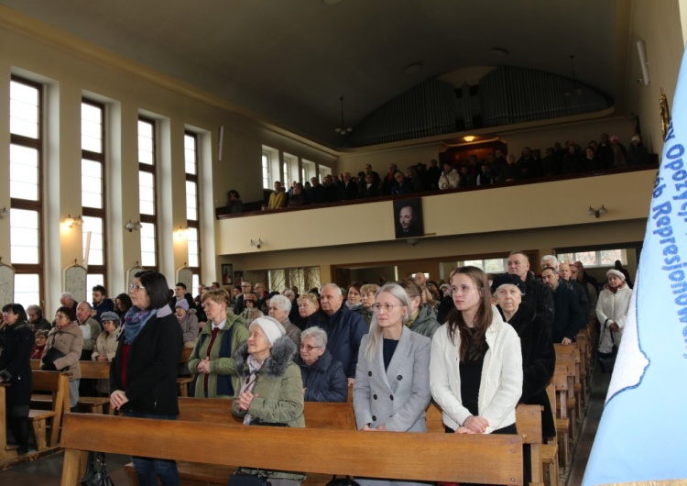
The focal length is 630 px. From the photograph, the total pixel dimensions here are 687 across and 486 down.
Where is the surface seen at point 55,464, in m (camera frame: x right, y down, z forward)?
(-2.51, 1.93, 5.46)

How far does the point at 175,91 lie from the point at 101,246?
396cm

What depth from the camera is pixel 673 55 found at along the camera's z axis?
264 inches

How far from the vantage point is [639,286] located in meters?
1.26

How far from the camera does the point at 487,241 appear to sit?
13773mm

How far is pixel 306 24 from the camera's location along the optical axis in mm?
14102

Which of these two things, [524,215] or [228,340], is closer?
[228,340]

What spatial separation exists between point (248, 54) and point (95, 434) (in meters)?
12.1

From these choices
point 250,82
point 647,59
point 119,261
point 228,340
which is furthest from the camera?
point 250,82

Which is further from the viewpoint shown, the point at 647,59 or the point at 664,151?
the point at 647,59

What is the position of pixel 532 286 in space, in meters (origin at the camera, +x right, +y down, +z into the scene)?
(1.44, 0.33, 4.79)

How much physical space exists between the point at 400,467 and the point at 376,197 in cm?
1189

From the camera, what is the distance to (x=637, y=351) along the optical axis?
1218 millimetres

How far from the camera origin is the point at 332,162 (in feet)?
67.8

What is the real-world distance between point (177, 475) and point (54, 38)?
388 inches

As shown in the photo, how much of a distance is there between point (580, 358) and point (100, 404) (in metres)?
4.97

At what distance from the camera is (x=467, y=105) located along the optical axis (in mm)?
19047

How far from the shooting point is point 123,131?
41.5ft

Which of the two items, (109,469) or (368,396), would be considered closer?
(368,396)

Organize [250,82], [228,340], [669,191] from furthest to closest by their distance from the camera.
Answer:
1. [250,82]
2. [228,340]
3. [669,191]

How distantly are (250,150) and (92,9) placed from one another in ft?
20.5

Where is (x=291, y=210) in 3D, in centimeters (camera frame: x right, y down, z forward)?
(-122, -77, 1478)

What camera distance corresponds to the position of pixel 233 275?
15336 millimetres
